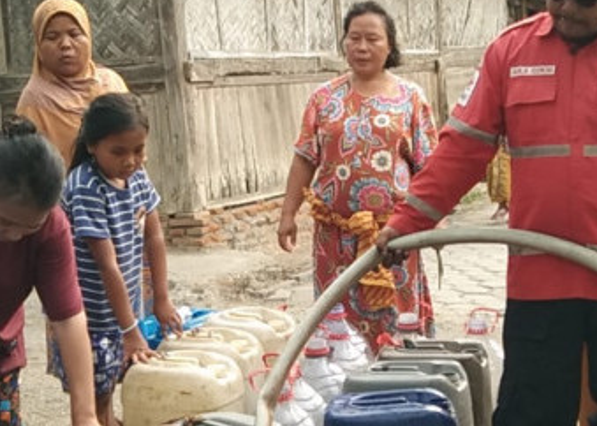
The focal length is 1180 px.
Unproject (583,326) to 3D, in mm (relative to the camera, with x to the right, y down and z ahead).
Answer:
(944, 374, 3848)

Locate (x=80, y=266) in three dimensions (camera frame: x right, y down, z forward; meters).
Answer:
(-0.87, 0.22, 4.74)

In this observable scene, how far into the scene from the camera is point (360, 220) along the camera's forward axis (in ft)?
18.1

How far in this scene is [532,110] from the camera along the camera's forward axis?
3.78 metres

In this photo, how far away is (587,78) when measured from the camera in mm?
3715

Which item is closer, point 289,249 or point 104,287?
point 104,287

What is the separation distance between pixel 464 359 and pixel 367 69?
162cm

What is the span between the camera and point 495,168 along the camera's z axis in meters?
10.9

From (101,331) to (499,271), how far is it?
22.0 feet

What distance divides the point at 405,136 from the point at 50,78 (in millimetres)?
1679

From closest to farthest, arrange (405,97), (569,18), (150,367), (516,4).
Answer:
(569,18), (150,367), (405,97), (516,4)

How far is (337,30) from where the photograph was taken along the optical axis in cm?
1399

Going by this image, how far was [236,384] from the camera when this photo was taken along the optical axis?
15.0ft

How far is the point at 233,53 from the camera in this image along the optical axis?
11.9 m

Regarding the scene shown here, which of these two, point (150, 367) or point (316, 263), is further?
point (316, 263)

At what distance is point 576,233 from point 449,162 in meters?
0.50

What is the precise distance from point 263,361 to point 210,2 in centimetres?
701

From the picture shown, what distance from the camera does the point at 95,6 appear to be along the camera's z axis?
11229 mm

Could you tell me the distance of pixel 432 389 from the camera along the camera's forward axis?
4.09 m

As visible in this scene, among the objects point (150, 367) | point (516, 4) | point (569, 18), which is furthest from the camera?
point (516, 4)

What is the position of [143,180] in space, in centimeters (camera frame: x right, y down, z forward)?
(-65, -13, 501)

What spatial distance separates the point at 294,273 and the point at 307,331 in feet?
22.8

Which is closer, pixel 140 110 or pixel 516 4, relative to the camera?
pixel 140 110
